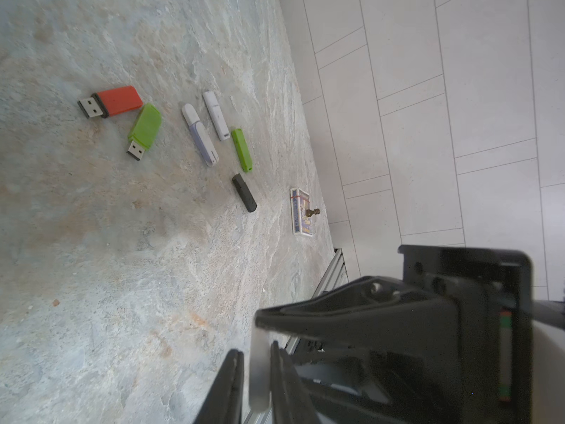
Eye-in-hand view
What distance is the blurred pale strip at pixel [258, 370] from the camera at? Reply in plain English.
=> The depth of the blurred pale strip at pixel [258, 370] is 79 mm.
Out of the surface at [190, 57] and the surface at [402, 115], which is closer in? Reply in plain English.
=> In this photo, of the surface at [190, 57] and the surface at [402, 115], the one closer to the camera is the surface at [190, 57].
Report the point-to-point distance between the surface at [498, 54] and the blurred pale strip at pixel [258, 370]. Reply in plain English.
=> The vector from the surface at [498, 54] to the blurred pale strip at pixel [258, 370] has a length of 700 mm.
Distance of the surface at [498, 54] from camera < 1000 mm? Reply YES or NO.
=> YES
